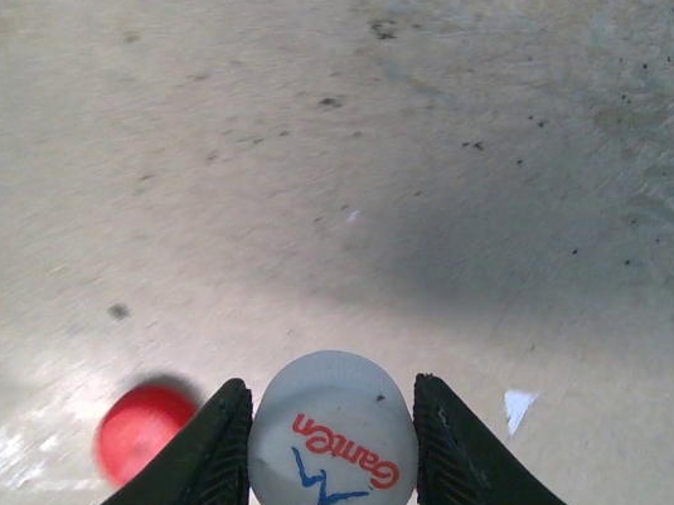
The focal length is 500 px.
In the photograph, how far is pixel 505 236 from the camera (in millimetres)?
146

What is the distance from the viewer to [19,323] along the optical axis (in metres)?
0.15

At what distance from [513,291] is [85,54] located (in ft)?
0.48

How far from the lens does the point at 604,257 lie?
0.15 m

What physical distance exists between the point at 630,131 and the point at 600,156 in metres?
0.01

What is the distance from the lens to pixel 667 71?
14.1cm

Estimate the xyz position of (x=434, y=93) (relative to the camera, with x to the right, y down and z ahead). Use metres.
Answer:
(0.028, -0.046, 0.142)

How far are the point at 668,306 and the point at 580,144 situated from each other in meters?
0.06

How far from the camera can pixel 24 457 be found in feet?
0.51

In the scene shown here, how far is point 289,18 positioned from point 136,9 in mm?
45

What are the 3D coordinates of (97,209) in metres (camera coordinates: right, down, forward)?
(-0.073, -0.013, 0.147)

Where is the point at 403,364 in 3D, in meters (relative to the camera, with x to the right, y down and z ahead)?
(0.020, 0.034, 0.151)

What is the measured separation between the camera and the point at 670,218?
5.72 inches

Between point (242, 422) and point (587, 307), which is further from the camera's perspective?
point (587, 307)

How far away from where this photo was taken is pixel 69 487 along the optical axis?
0.514ft

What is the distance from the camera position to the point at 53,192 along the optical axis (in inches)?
5.77

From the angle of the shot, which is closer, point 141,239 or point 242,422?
point 242,422

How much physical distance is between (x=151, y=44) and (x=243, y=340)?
92mm

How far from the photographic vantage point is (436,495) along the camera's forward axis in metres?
0.08

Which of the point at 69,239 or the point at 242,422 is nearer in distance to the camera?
the point at 242,422

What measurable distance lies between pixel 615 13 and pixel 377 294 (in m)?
0.11
